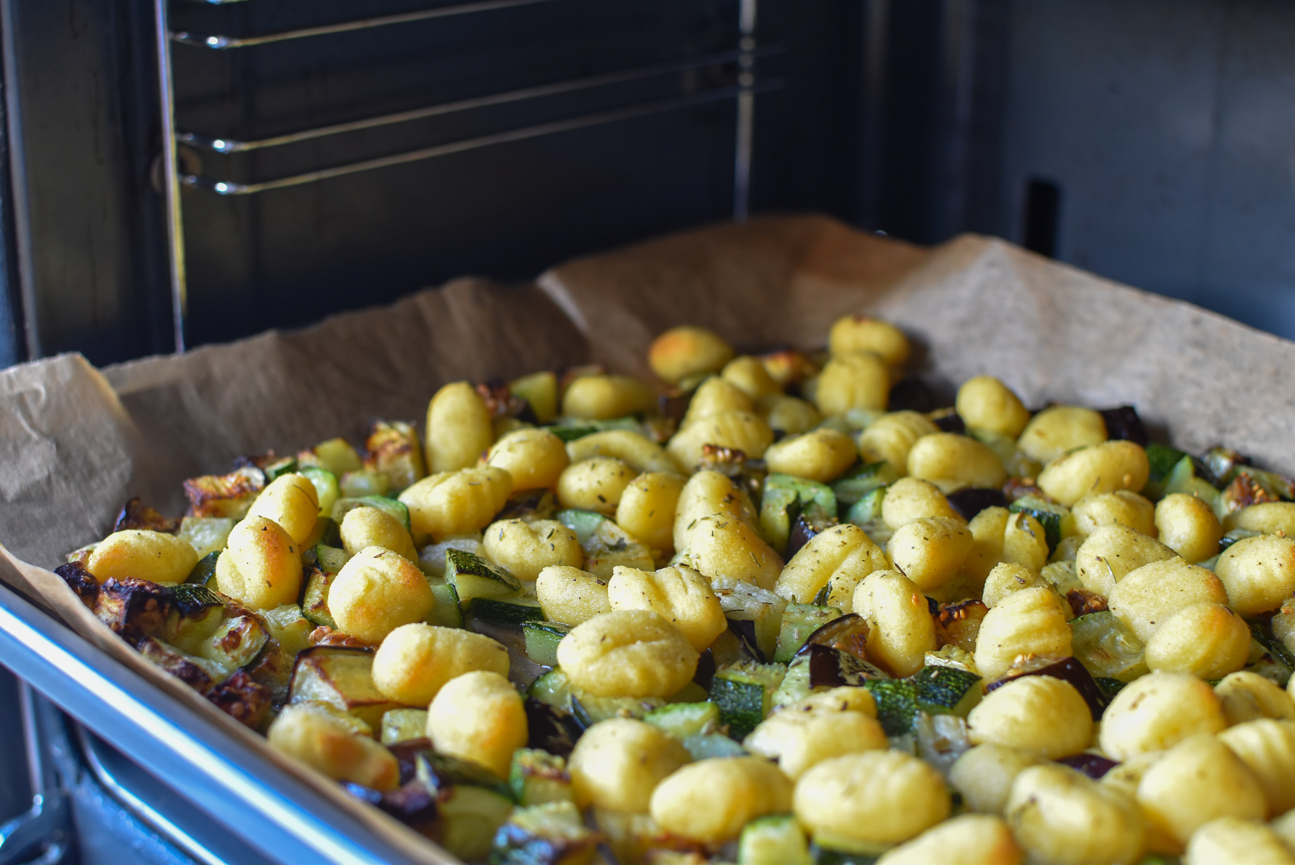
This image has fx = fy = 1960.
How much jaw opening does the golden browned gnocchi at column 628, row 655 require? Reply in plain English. It's about 1.7 centimeters across.
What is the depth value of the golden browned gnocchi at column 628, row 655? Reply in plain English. Depth: 39.7 centimeters.
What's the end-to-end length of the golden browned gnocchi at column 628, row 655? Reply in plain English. I'd guess 2.8 centimeters.
